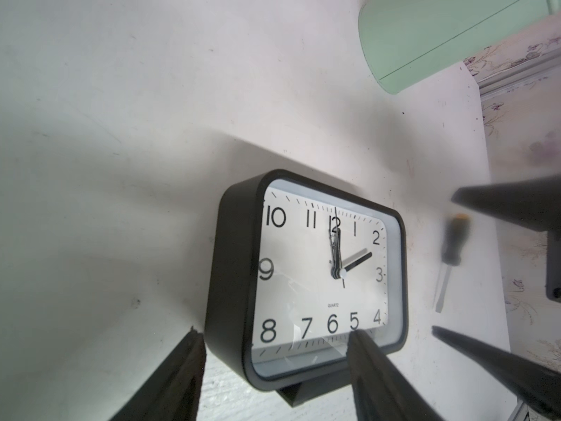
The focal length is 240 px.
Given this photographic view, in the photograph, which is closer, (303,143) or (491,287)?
(303,143)

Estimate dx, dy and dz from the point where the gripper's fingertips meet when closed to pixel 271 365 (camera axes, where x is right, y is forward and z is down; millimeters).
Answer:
(-4, 21, 22)

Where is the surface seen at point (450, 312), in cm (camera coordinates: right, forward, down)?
(24.4, 34.3, 13.7)

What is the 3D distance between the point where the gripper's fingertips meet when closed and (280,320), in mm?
31

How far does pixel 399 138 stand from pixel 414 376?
261mm

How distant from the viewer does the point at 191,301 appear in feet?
0.418

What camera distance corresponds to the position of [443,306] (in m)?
0.330

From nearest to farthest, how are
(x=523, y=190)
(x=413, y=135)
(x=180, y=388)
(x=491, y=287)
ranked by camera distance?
1. (x=180, y=388)
2. (x=523, y=190)
3. (x=413, y=135)
4. (x=491, y=287)

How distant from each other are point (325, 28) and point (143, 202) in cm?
22.7

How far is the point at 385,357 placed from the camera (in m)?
0.078

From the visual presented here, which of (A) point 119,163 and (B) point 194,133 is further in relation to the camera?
(B) point 194,133

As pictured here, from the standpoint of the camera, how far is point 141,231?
4.57 inches

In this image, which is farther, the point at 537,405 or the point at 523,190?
the point at 523,190

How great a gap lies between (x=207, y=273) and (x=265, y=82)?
0.432ft

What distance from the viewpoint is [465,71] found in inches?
21.95

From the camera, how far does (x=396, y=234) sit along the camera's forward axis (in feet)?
0.635

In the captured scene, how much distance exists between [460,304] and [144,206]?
17.80 inches

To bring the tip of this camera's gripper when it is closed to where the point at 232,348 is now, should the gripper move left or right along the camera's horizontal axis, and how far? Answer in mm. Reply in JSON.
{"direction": "left", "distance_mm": 21}

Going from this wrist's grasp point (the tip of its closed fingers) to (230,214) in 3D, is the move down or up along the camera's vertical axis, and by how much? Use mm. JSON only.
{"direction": "up", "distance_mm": 48}

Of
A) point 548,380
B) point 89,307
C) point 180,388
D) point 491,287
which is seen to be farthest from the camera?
point 491,287

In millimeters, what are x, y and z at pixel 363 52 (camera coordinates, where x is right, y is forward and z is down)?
(94, 268, -170)

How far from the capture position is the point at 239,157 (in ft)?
0.502

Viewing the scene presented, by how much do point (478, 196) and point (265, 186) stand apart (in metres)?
0.164

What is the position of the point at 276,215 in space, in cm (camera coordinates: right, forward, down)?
(-0.3, 12.8, 0.3)

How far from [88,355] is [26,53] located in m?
0.121

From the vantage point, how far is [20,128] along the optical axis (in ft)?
0.306

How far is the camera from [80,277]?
10.1 cm
